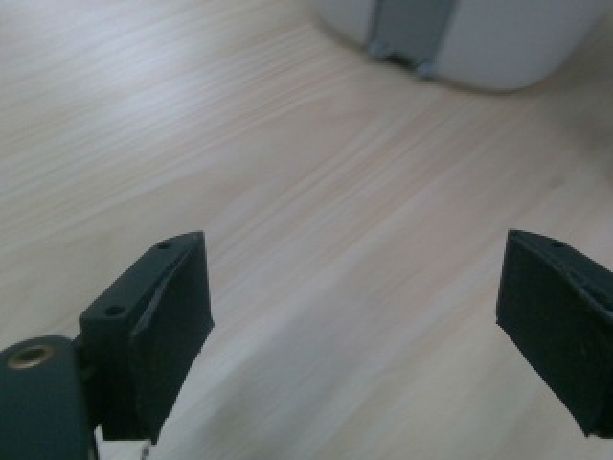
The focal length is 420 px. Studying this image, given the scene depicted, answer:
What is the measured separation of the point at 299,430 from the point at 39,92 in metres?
0.191

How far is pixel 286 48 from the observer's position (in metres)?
0.228

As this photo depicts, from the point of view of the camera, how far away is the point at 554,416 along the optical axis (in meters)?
0.132

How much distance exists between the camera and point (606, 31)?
0.847ft

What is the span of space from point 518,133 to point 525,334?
0.148 m

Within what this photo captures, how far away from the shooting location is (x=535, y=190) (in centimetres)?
18.4

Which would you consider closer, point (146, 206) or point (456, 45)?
point (146, 206)

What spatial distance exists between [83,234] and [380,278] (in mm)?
113

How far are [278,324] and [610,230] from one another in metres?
0.147

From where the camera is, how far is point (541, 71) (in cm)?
21.3

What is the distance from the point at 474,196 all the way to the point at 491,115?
0.187 ft

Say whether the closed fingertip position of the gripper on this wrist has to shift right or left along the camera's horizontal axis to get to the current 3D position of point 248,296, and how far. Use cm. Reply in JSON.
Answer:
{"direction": "left", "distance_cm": 3.3}

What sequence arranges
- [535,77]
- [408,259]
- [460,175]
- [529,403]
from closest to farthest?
[529,403]
[408,259]
[460,175]
[535,77]

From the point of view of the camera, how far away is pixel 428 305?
150 millimetres

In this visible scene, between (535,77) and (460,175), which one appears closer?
(460,175)

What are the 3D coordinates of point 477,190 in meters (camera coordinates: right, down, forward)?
(0.076, -0.017, 0.181)

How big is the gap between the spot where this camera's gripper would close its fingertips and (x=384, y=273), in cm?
4.9

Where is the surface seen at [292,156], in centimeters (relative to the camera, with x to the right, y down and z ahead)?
(-0.6, -3.3, 18.5)

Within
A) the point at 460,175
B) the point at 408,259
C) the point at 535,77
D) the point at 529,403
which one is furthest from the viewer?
the point at 535,77

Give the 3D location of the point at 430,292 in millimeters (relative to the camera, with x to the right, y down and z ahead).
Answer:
(46, 23, 153)

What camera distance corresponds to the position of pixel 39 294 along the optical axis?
0.472 ft

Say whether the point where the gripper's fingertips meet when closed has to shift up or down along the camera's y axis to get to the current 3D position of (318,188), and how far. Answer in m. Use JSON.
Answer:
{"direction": "up", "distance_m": 0.024}

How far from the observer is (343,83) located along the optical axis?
21.5 cm

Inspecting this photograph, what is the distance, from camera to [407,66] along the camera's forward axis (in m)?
0.227

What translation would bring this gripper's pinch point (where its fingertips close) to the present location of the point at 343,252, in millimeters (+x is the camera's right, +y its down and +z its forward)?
(2, 2, 48)

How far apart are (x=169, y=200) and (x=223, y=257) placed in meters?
0.035
